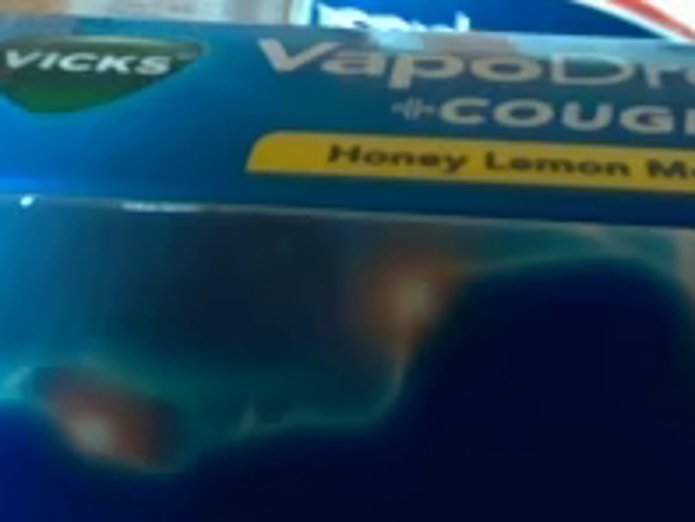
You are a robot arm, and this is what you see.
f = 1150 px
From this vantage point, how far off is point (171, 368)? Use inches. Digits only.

2

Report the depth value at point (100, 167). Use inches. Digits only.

2

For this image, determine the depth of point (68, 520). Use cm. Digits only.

6

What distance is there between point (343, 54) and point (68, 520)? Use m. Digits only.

0.03

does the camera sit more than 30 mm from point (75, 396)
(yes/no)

Yes.

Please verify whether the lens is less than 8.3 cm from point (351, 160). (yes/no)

Yes.

